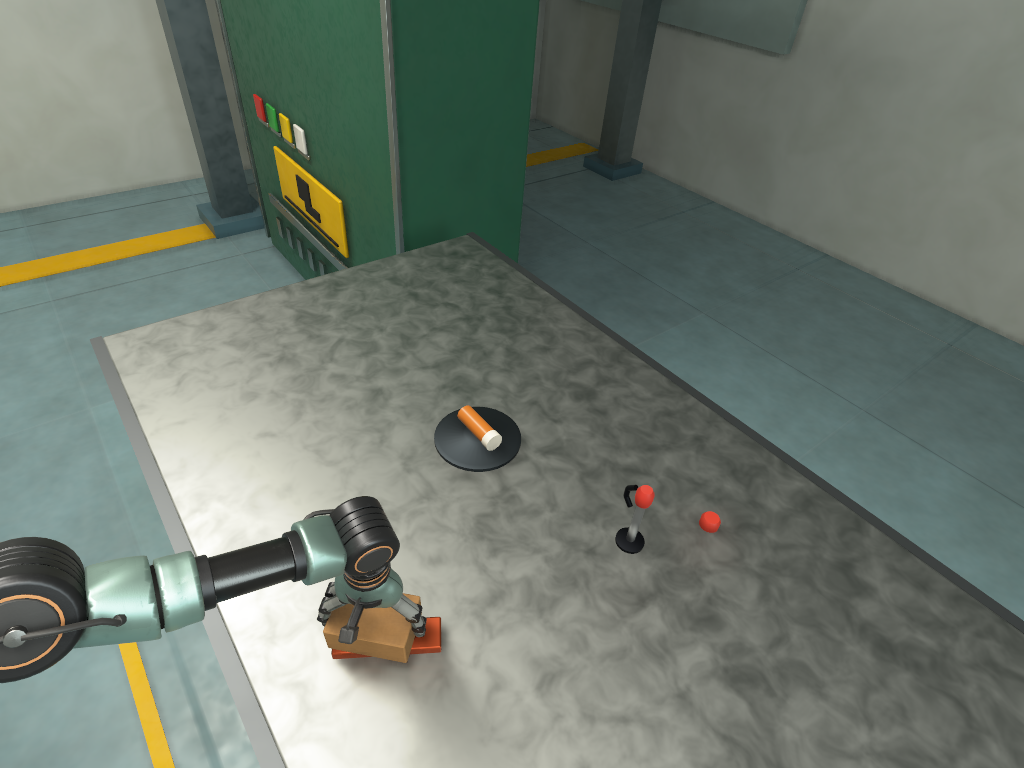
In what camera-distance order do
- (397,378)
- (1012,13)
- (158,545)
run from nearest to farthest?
(397,378), (158,545), (1012,13)

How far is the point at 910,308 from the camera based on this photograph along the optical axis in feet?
11.039

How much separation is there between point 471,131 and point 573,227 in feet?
6.360

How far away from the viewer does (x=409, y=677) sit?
87.1 centimetres

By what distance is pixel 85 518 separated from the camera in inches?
77.93

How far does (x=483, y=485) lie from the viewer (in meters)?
1.150

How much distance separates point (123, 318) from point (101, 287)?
337mm

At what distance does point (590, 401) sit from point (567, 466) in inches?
8.23

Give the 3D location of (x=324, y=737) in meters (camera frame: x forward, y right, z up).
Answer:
(0.804, -0.252, -0.475)

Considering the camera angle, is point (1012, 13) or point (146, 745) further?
point (1012, 13)

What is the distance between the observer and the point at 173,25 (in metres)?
2.827

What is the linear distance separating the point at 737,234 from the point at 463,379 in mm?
3163

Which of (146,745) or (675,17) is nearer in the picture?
(146,745)

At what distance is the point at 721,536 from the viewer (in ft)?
3.599

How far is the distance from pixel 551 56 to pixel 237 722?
16.982 feet

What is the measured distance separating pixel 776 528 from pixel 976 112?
3.043m

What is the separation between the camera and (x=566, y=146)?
16.280 ft

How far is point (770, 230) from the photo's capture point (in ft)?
13.175

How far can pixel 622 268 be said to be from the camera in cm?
349.0

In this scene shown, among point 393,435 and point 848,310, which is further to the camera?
point 848,310

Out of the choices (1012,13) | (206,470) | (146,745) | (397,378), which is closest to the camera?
(206,470)

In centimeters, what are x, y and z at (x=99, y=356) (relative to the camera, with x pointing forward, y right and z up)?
(135.8, -93.6, 6.2)

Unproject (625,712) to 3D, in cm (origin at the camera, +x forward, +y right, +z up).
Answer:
(85.4, 16.2, -46.9)
